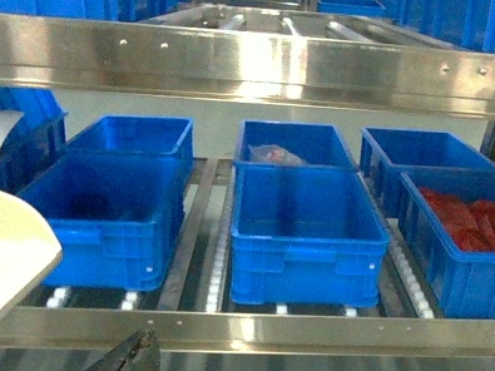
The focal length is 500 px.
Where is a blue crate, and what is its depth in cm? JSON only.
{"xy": [296, 213], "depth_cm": 142.5}
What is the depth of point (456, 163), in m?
1.655
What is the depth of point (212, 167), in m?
1.731
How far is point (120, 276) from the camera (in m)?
1.035
